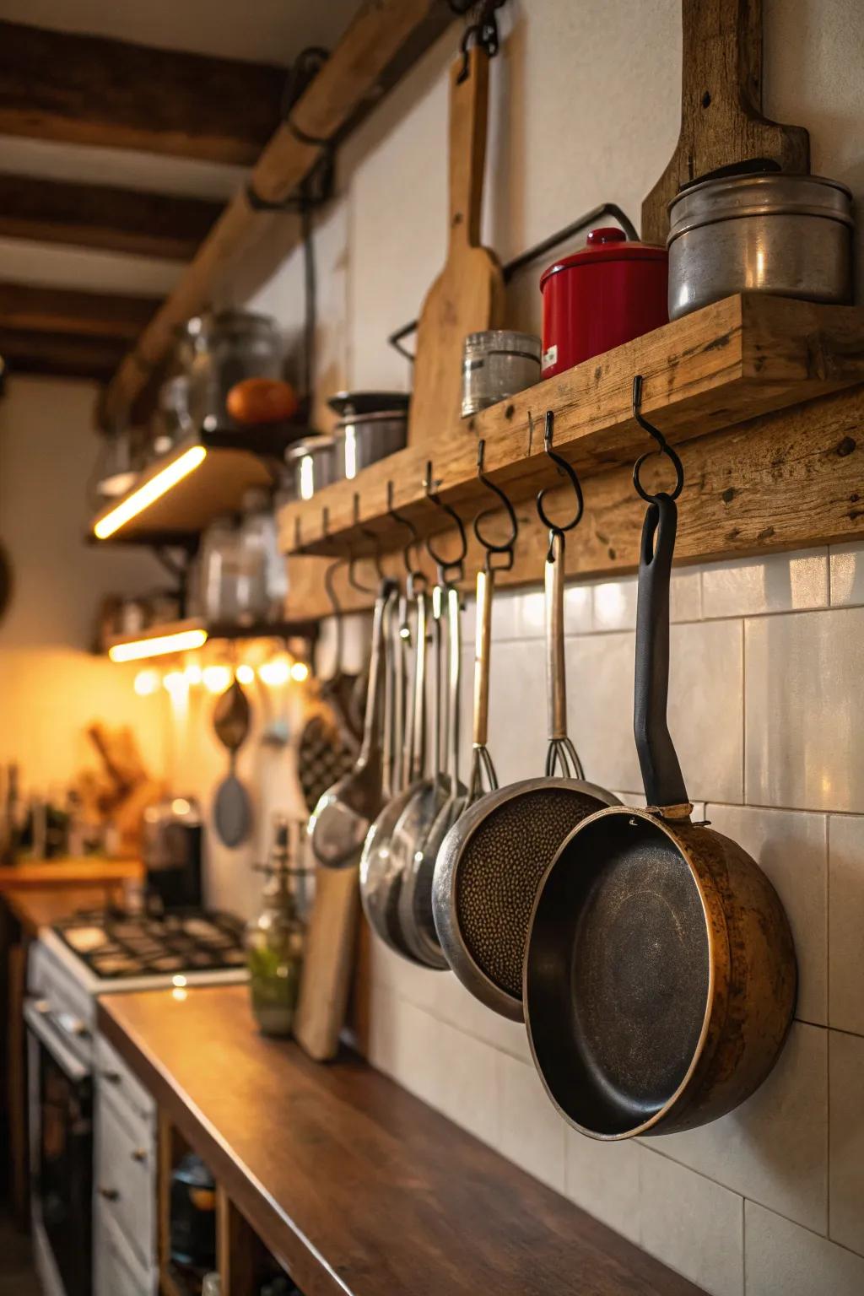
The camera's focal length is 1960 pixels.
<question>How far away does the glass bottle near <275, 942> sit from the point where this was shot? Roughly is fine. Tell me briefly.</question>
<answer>Around 7 ft.</answer>
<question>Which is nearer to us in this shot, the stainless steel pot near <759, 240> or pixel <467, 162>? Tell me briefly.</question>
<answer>The stainless steel pot near <759, 240>.</answer>
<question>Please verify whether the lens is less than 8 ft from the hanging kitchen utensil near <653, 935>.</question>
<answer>Yes</answer>
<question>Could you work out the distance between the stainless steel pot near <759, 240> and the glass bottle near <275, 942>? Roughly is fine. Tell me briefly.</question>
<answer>Best guess: 4 ft.</answer>
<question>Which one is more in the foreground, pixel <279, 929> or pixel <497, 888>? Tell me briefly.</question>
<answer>Pixel <497, 888>, it seems.</answer>
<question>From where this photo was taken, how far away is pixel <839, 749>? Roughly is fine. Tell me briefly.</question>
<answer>Around 4 ft.</answer>
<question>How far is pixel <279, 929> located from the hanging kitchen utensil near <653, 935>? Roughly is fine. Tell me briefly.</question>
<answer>Approximately 3 ft.</answer>
